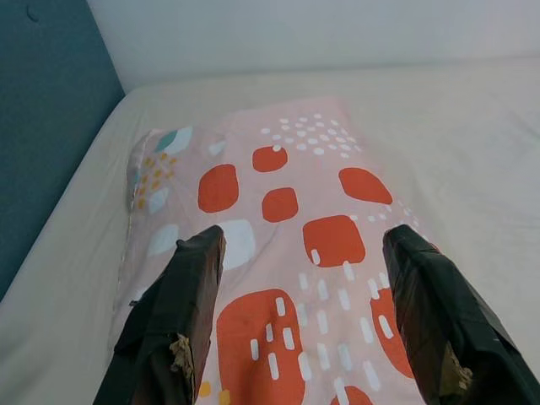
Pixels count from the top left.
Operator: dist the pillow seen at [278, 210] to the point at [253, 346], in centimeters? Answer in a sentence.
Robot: Taking depth into account, the pillow seen at [278, 210] and the point at [253, 346] are 13.2 cm apart.
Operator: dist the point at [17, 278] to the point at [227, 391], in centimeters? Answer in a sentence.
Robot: Taking depth into account, the point at [17, 278] and the point at [227, 391] are 45.6 cm apart.
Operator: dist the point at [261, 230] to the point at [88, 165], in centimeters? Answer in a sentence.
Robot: Taking depth into account, the point at [261, 230] and the point at [88, 165] are 54.1 cm apart.
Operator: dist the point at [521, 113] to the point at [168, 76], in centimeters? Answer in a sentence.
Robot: Taking depth into account, the point at [521, 113] and the point at [168, 76] are 85.4 cm apart.
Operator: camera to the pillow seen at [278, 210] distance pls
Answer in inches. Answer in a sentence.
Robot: Relative to the camera, the pillow seen at [278, 210] sits at a depth of 13.3 in.
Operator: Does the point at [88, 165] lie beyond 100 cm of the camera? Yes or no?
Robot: No.
